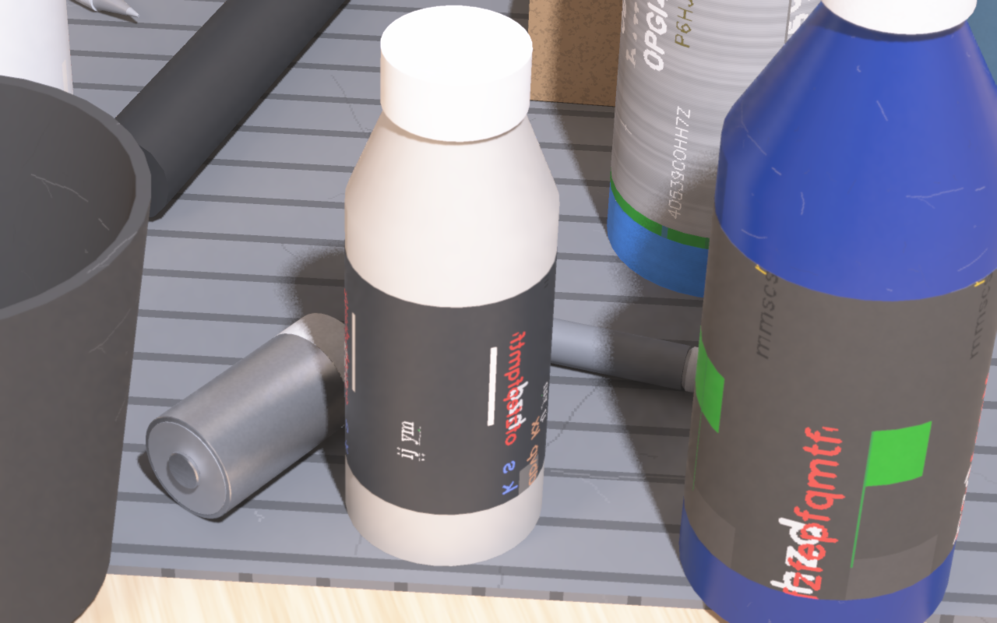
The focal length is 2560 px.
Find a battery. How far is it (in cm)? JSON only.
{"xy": [252, 418], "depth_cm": 56.2}
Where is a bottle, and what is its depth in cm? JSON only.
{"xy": [449, 295], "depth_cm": 51.6}
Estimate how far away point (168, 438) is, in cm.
56.2
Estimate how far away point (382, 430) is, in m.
0.543
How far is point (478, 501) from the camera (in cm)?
55.1
